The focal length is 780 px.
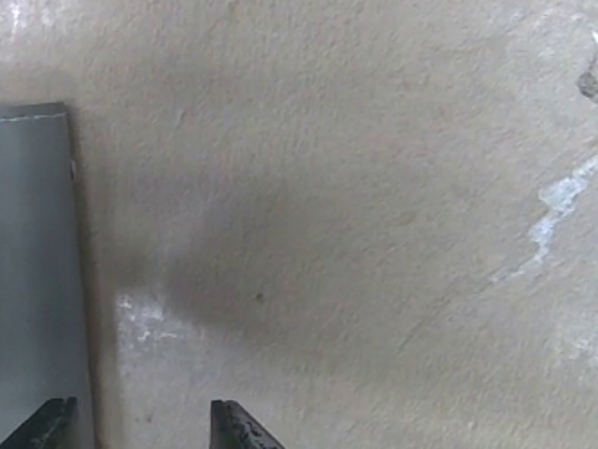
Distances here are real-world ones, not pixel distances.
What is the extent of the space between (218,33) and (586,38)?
68 mm

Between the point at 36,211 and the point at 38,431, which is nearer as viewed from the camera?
the point at 38,431

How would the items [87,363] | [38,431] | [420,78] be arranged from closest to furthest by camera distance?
[38,431] → [420,78] → [87,363]

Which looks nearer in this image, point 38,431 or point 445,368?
point 38,431

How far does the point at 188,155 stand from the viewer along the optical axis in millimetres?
168

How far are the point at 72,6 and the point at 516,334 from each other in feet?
0.38

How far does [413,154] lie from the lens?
6.41 inches

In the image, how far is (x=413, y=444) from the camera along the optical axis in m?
0.18

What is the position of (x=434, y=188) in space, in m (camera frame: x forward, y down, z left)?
(0.164, -0.007, -0.026)

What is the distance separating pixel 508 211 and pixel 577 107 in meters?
0.02

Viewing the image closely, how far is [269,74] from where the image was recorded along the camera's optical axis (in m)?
0.16

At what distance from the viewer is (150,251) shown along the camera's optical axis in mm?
173

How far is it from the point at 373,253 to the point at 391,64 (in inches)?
1.49

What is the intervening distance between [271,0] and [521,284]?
75 millimetres

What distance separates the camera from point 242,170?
0.17 meters

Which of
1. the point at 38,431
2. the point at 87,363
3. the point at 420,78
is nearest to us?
the point at 38,431

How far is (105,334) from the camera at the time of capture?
179 millimetres

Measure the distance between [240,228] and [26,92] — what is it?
5.6cm

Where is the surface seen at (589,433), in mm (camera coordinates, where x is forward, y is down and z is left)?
(172, 43, -59)

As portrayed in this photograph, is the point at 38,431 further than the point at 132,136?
No

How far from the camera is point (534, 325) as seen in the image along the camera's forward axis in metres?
0.17

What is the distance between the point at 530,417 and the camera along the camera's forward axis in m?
0.17

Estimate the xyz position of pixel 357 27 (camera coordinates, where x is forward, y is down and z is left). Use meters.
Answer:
(0.159, -0.038, -0.010)
